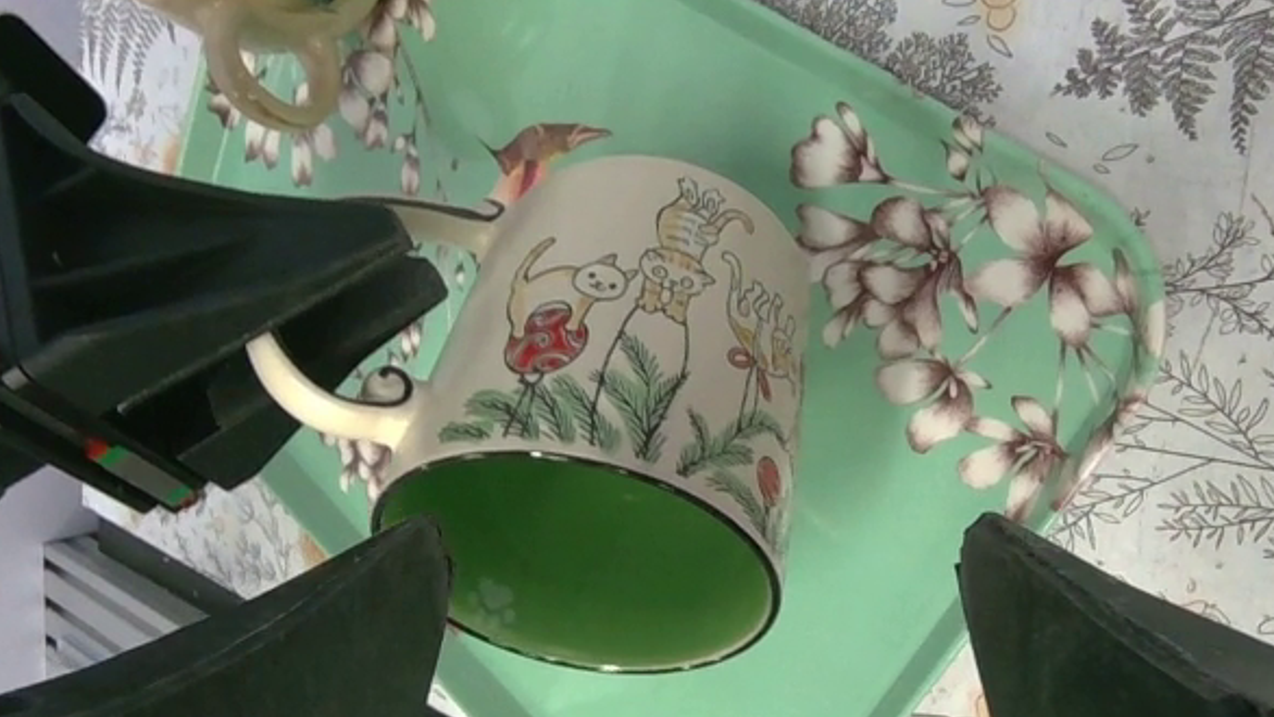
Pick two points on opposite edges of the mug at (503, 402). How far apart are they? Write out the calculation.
Physical span ~ 12.7 cm
Endpoints: (260, 380), (797, 429)
Span in the image = sqrt((797 - 260)**2 + (429 - 380)**2) = 539 px
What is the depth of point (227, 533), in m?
0.531
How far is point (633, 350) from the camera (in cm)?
20.5
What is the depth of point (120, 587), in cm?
61.0
